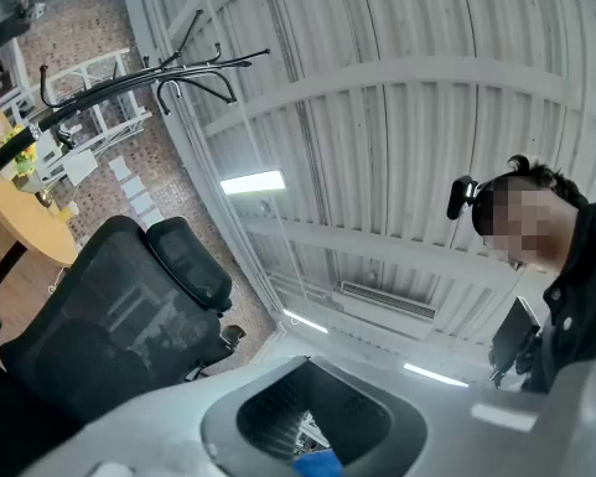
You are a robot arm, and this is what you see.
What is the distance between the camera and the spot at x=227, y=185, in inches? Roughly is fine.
83 in
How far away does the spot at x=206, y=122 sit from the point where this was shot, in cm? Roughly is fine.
221 cm
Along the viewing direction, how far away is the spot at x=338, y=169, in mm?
1786 mm
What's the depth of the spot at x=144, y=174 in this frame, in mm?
2005 mm
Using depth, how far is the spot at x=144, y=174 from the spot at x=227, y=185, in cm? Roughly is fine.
119 cm
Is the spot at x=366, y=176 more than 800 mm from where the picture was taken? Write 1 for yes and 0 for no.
1
